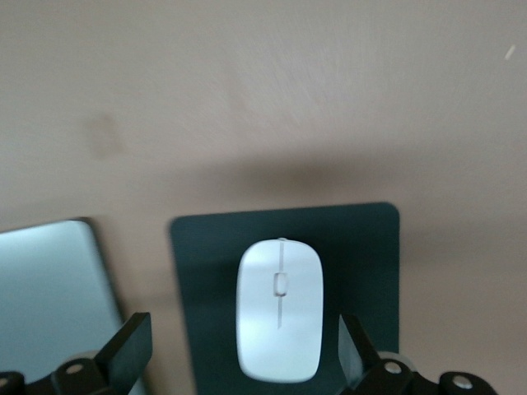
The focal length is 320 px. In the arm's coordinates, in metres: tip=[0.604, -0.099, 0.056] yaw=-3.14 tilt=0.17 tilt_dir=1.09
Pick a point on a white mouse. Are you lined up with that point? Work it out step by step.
White mouse: at (281, 284)
Going straight down, the gripper lands at: (257, 274)
Error right in the picture ~ 0.016 m
Error up in the picture ~ -0.006 m
Picture right, in the arm's axes = (cos(yaw), sin(yaw)) = (cos(-3.14), sin(-3.14)) = (-1.000, -0.002)
Picture up, in the arm's axes = (-sin(yaw), cos(yaw)) = (0.002, -1.000)
Move = error right * picture right + error up * picture up = 0.016 * (-1.000, -0.002) + (-0.006) * (0.002, -1.000) = (-0.016, 0.006) m
Goal = tip + move = (0.604, -0.099) + (-0.016, 0.006) = (0.588, -0.093) m
Distance to move = sqrt((-0.016)**2 + 0.006**2) = 0.017 m
Lined up (within 0.02 m)? 0.017 < 0.02, so yes
